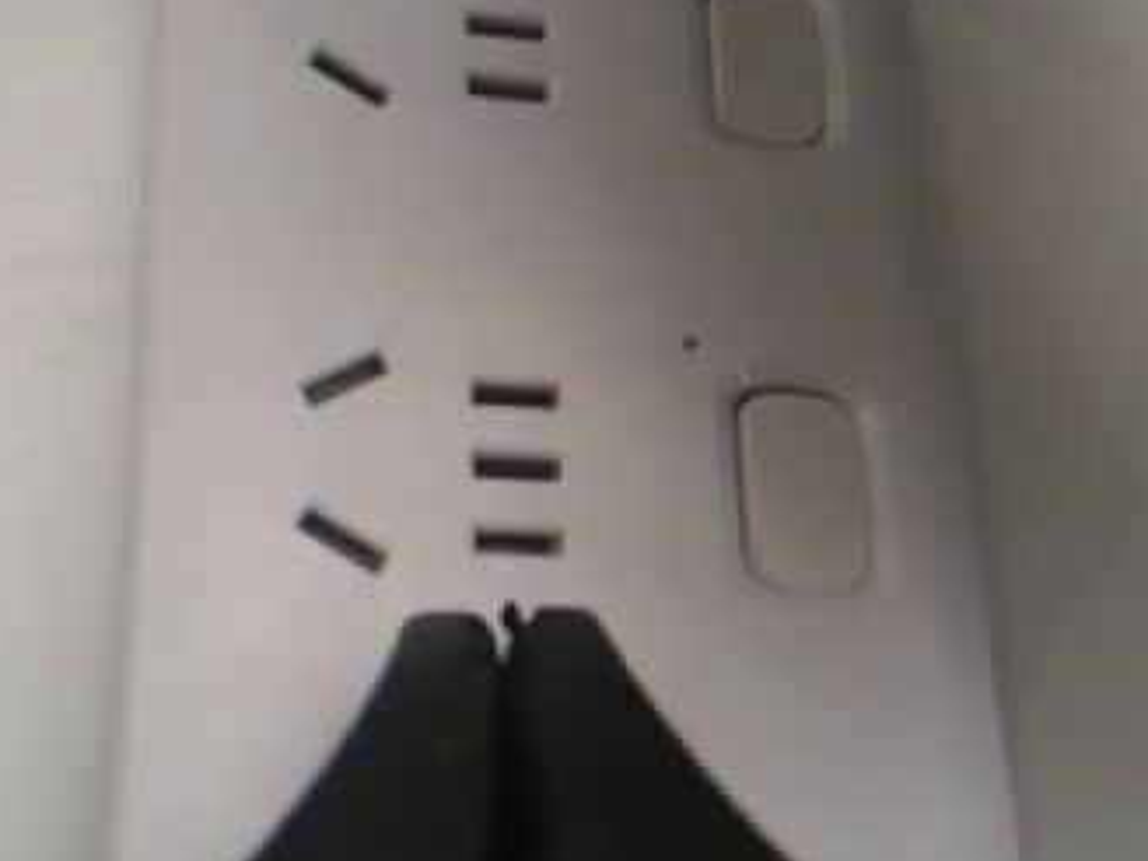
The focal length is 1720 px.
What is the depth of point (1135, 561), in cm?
17.6
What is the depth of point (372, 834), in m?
0.086
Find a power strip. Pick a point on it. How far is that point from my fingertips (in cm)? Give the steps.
Where the fingertips would meet: at (504, 812), depth ≈ 12.0 cm
Power strip: at (544, 299), depth ≈ 14.7 cm
Forward = object depth − fingertip depth = 14.7 − 12.0 = 2.7 cm
Right of the fingertips ≈ 0.4 cm
Down from the fingertips ≈ -3.6 cm
Total distance = √(forward² + right² + down²) = √(2.7² + 0.4² + (-3.6)²) = 4.5 cm
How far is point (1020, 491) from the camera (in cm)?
17.6
